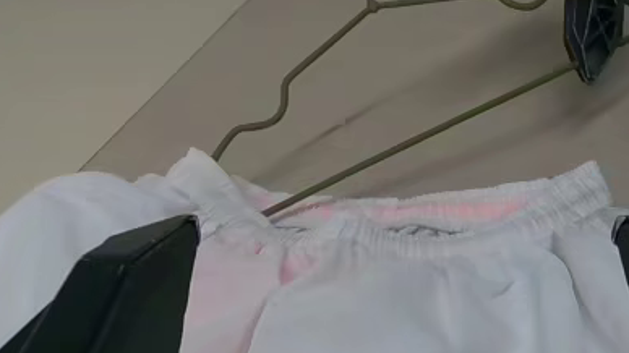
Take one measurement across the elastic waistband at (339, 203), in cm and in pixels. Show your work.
Real size ≈ 23.0 cm
Opposite edges: (191, 199), (594, 212)
Size in the image = √((594 − 191)² + (212 − 199)²) = 403 px
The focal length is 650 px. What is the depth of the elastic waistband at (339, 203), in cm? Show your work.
Depth = focal length × real size ÷ size in the image = 650 × 23.0 ÷ 403 = 37.1 cm
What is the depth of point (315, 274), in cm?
32.7
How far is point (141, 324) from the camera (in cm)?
7.7
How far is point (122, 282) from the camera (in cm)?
7.3
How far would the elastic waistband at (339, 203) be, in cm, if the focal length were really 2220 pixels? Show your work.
Depth = focal length × real size ÷ size in the image = 2220 × 23.0 ÷ 403 = 126.7 cm
